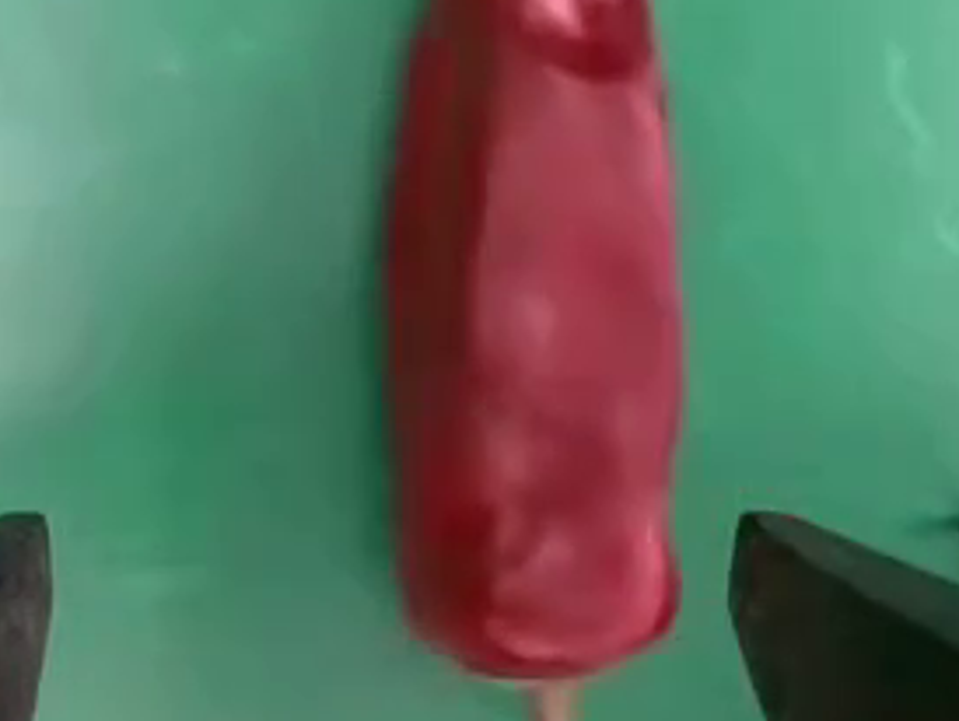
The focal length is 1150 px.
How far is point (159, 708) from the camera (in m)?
0.180
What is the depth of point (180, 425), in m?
0.181
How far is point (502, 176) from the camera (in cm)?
15.4
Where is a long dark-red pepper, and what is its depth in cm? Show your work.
Position in the image: (530, 285)
Opposite edges: (383, 320), (684, 320)
Size in the image = 684 − 383 = 301 px
True size ≈ 4.2 cm
Distance = focal length × true size / size in the image = 1150 × 4.2 / 301 = 16.0 cm
